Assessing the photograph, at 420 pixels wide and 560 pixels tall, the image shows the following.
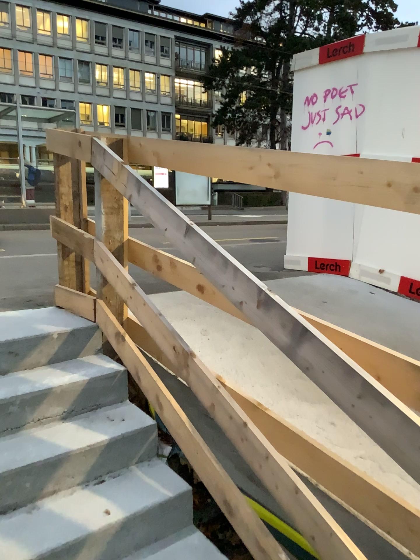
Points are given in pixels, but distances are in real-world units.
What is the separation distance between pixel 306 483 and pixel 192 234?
0.91m

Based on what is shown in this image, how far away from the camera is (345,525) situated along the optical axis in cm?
155

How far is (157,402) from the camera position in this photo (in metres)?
1.99

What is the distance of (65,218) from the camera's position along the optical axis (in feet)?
9.01

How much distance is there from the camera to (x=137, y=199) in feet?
6.39

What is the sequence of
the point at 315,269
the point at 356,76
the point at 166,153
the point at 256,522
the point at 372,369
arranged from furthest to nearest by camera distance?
the point at 315,269
the point at 356,76
the point at 166,153
the point at 256,522
the point at 372,369

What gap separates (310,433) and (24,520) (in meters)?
1.12

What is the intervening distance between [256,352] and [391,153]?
227 cm

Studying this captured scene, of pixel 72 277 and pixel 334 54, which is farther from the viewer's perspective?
pixel 334 54

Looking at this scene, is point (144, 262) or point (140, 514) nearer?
point (140, 514)

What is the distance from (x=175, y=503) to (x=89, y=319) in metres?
1.08

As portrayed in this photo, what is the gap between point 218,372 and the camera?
229cm

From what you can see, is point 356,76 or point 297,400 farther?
point 356,76

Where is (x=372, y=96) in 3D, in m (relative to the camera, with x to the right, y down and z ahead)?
(1.38, -1.50, 3.93)

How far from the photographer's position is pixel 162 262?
215 cm

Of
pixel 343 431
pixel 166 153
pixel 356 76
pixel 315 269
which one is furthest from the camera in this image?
pixel 315 269

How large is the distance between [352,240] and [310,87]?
60.7 inches

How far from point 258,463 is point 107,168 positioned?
1459mm

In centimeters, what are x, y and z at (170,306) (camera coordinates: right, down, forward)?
(-26, 22, 313)

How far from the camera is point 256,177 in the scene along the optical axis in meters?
1.64

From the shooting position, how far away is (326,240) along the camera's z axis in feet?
14.9

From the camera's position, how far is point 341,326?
3125mm

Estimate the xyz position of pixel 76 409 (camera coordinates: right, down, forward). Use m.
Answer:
(-0.61, 0.62, 2.12)
